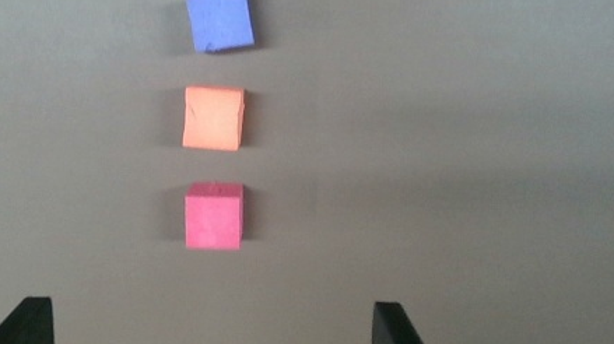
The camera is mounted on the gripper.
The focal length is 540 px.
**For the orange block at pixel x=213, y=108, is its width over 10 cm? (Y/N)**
N

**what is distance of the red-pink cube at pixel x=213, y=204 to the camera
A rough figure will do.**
~59 cm

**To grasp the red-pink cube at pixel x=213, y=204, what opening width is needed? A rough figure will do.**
~6 cm

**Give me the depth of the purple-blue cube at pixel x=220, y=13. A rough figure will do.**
~56 cm

